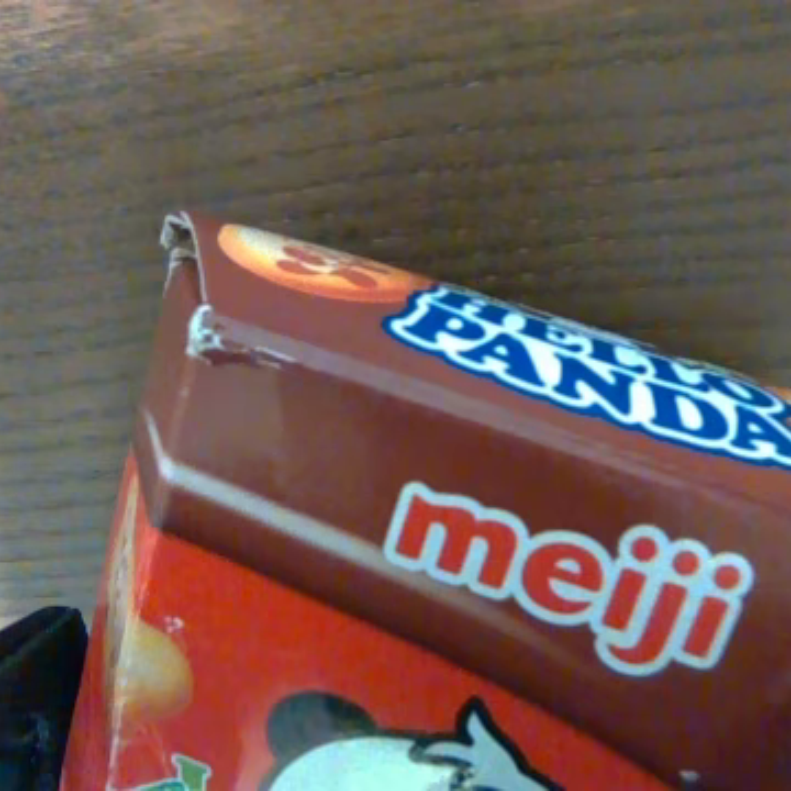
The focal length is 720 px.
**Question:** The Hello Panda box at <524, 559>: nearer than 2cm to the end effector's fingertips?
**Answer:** no

